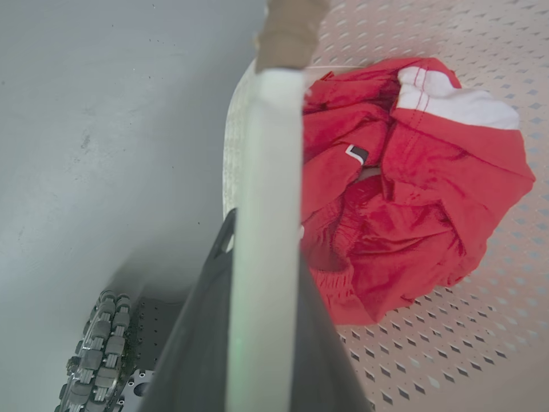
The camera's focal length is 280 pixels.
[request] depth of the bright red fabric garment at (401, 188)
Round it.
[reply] Somewhere near 20 centimeters.
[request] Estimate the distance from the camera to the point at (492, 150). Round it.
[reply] 20 centimeters, roughly.
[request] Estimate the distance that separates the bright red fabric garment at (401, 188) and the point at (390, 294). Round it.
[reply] Around 8 centimeters.
